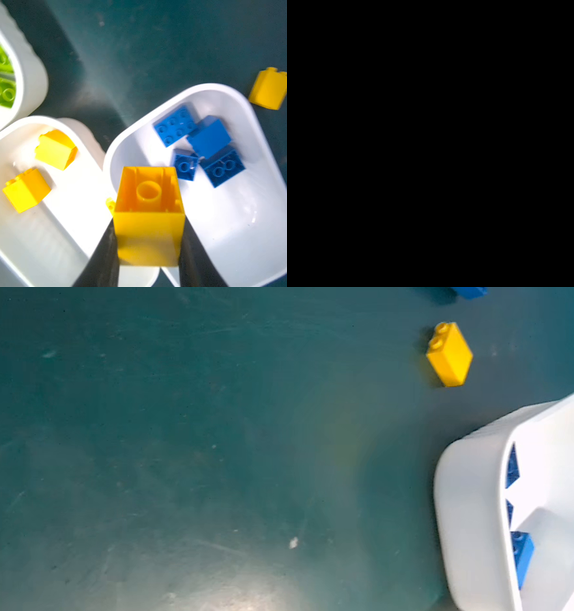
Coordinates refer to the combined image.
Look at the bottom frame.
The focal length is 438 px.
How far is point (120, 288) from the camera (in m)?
0.186
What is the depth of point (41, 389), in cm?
16.6
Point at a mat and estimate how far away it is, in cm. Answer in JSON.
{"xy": [50, 346], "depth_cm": 16.8}
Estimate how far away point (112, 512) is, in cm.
18.4
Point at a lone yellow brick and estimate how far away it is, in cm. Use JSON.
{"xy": [450, 353], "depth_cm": 34.9}
